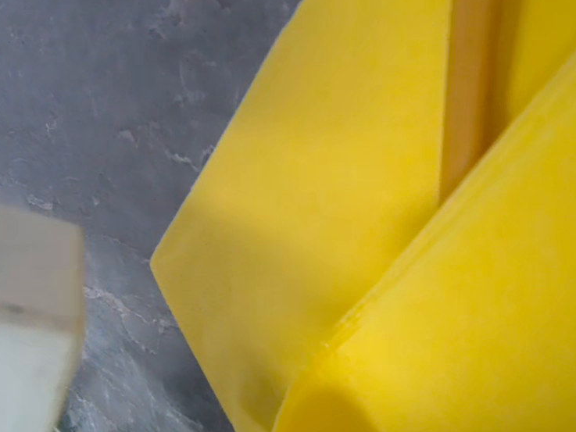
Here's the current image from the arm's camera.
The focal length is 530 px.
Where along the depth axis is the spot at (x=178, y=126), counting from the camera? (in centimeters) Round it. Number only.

16

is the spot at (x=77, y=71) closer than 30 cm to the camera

yes

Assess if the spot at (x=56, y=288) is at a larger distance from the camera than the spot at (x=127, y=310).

no

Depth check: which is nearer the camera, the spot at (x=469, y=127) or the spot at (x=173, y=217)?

spot at (x=469, y=127)

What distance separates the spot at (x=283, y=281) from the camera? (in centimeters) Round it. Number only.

14

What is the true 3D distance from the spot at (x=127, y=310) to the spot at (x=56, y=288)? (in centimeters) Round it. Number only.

15

